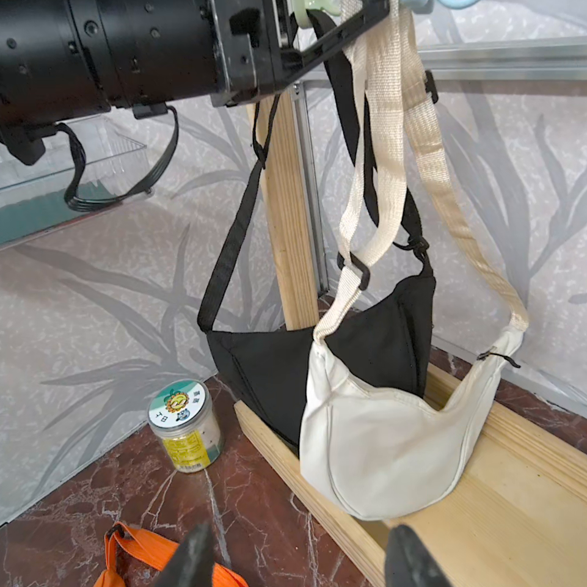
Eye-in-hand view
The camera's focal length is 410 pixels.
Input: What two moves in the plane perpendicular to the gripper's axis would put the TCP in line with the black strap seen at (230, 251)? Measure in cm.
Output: 7.6 centimeters left, 6.5 centimeters down
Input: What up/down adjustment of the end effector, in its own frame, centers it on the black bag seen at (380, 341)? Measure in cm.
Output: 16.2 centimeters down
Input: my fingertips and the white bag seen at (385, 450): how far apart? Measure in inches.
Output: about 12.9 inches
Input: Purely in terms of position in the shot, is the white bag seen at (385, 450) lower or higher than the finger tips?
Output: higher
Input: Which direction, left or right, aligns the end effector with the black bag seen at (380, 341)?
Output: right
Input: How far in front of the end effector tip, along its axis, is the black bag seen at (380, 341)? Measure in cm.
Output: about 35.6 centimeters
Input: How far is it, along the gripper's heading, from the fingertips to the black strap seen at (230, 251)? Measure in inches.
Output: about 14.6 inches
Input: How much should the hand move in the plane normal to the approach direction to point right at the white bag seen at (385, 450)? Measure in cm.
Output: 8.4 centimeters right, 20.8 centimeters down
